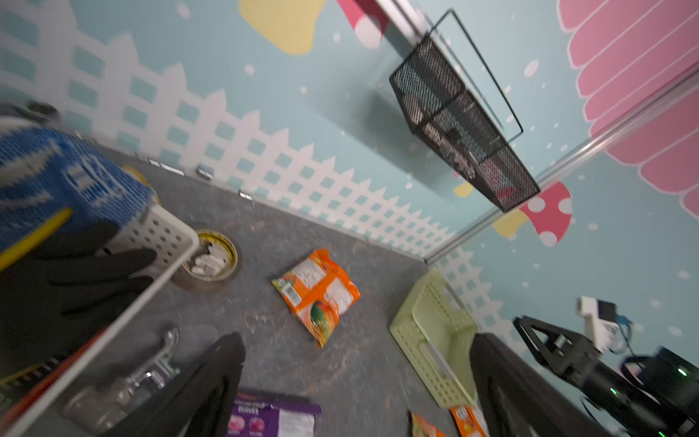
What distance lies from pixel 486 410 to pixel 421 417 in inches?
20.32

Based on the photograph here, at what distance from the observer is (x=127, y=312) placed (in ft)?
0.71

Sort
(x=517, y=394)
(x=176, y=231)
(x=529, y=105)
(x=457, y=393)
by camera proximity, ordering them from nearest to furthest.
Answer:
(x=517, y=394), (x=176, y=231), (x=457, y=393), (x=529, y=105)

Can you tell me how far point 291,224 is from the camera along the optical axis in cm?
55.8

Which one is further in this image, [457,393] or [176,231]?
[457,393]

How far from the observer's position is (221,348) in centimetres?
8.4

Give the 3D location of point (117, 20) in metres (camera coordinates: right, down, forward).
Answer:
(-0.308, -0.233, 0.318)

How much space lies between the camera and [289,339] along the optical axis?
1.309ft

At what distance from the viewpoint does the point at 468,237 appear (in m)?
0.92

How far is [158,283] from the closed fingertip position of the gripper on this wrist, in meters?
0.24

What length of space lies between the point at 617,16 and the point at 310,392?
34.18 inches

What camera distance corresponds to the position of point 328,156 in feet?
1.80

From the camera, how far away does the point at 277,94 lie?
0.43 m

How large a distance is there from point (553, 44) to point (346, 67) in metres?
0.43

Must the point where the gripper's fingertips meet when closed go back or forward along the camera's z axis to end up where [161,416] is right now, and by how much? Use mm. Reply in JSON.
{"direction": "back", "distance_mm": 36}

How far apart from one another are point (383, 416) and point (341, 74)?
0.57 metres

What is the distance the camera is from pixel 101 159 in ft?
0.90

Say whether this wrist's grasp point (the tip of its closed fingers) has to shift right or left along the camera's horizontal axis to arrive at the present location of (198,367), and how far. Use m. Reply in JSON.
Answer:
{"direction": "left", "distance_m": 0.047}

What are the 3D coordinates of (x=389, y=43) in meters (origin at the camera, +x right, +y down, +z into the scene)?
(0.062, -0.270, 0.420)

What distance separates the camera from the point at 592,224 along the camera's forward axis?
27.19 inches

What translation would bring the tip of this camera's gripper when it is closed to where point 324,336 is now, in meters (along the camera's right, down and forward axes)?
(-0.048, 0.148, 0.320)

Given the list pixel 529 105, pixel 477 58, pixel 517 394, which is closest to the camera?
pixel 517 394

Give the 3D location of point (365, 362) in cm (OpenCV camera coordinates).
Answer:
(2.4, 27.4, 47.2)

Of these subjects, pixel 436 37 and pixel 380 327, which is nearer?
pixel 436 37

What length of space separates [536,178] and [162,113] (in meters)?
0.99

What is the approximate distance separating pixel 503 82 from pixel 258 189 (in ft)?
1.92

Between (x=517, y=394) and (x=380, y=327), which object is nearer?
(x=517, y=394)
